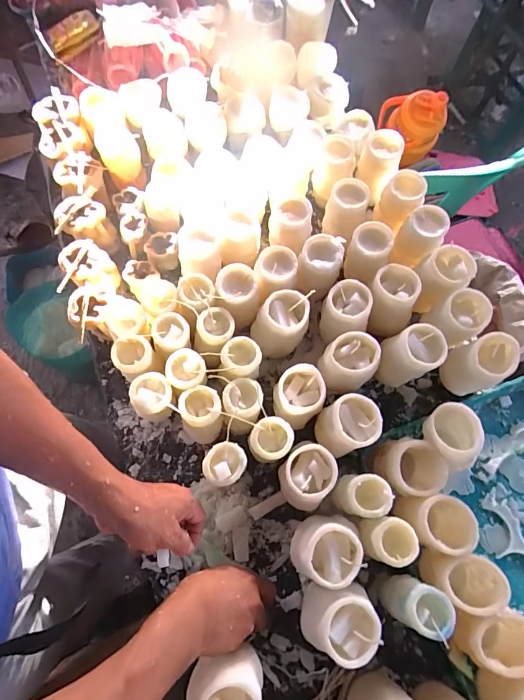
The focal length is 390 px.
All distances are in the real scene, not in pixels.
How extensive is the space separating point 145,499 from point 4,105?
140.7 centimetres

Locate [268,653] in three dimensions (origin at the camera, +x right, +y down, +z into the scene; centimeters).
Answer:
(0.9, 37.9, 48.6)

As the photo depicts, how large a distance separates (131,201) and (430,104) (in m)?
0.701

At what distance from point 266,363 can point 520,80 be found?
1932 mm

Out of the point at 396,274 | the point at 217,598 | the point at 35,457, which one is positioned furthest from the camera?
the point at 396,274

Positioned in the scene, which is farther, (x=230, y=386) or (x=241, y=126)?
(x=241, y=126)

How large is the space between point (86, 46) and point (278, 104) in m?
0.383

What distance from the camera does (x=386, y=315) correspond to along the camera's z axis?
566 millimetres

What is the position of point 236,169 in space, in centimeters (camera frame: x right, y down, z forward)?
(-4.1, -29.0, 63.3)

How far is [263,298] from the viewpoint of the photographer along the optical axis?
1.824ft

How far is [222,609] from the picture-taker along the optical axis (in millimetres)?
409

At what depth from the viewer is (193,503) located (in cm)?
45.1

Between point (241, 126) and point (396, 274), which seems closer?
point (396, 274)

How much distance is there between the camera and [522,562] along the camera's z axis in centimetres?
52.3

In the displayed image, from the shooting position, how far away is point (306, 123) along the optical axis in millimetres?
694

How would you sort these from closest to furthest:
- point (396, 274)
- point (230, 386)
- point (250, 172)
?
1. point (230, 386)
2. point (396, 274)
3. point (250, 172)

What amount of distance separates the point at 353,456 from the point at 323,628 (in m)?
0.227

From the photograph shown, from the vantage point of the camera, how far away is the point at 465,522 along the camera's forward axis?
18.69 inches

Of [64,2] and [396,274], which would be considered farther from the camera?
[64,2]

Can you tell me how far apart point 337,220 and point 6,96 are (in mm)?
1250

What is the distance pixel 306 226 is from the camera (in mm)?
578

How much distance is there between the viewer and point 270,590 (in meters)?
0.489

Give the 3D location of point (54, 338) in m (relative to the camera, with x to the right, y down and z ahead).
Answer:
(-0.576, -0.033, 1.089)
